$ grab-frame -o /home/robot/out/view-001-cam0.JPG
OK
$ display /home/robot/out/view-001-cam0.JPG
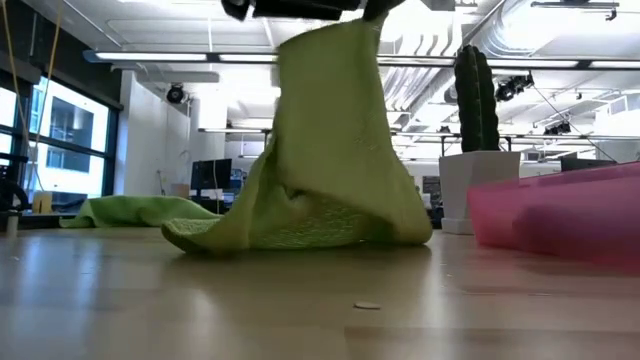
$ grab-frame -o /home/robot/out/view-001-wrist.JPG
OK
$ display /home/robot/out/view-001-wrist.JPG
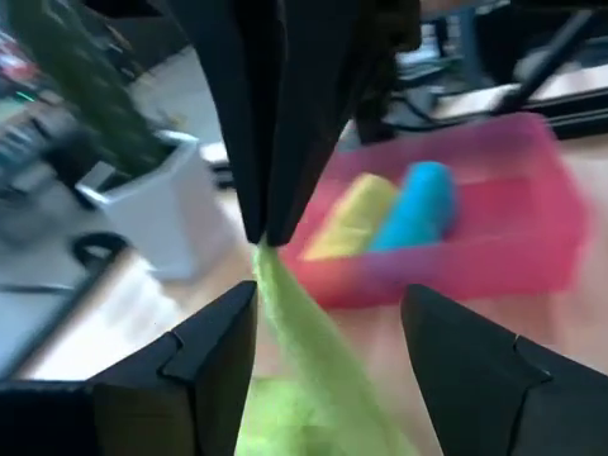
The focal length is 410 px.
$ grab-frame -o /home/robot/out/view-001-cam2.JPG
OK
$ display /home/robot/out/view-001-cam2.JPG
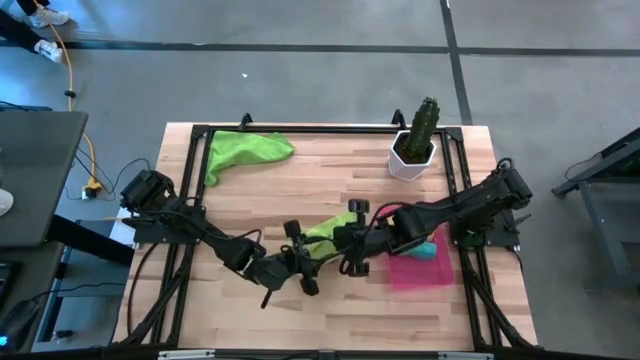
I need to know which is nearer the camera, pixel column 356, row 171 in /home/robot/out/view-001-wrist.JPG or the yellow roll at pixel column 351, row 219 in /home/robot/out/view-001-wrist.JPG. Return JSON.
{"result": "yellow roll at pixel column 351, row 219 in /home/robot/out/view-001-wrist.JPG"}
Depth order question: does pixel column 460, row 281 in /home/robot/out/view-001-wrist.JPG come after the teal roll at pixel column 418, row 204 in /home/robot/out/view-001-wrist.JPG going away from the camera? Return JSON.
{"result": false}
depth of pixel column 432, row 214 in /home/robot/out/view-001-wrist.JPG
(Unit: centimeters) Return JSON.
{"result_cm": 38.0}
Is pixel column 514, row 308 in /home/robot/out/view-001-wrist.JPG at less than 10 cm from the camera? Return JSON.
{"result": false}
